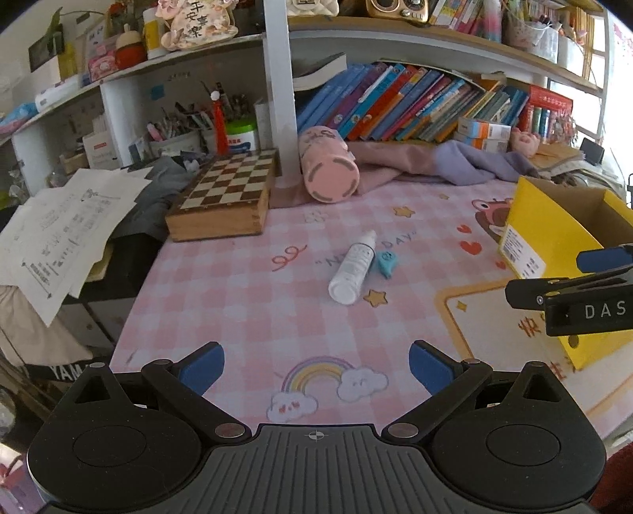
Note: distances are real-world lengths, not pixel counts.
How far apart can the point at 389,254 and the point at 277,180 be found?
0.324m

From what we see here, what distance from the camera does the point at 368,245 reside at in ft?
1.159

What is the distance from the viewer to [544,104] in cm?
57.7

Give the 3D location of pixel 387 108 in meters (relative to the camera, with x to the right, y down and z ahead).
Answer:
(0.160, -0.379, 0.593)

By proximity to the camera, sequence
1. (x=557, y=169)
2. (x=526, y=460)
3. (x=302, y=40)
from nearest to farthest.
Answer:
(x=526, y=460) < (x=557, y=169) < (x=302, y=40)

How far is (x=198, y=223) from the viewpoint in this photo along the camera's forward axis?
407 mm

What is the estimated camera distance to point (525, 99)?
0.563 meters

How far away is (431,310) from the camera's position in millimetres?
302

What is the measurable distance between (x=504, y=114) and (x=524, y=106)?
3.40 inches

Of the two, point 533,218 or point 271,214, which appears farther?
point 271,214

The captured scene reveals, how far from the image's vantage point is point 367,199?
1.637 ft

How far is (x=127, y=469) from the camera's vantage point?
4.0 cm

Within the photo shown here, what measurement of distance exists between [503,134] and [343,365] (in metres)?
0.702

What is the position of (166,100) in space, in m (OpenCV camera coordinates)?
(-0.453, -0.517, 0.689)

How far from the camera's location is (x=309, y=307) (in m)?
0.316

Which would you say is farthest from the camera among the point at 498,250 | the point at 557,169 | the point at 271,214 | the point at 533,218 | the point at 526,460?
the point at 557,169

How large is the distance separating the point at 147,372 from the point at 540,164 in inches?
33.30

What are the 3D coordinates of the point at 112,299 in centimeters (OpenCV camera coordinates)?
(-31.4, 4.0, 37.1)

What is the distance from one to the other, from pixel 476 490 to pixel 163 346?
31.1 centimetres

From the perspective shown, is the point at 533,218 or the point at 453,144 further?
the point at 453,144

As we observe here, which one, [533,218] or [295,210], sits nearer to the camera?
[533,218]

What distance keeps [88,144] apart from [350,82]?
0.697 metres

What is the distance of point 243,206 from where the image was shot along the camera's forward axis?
0.397 m
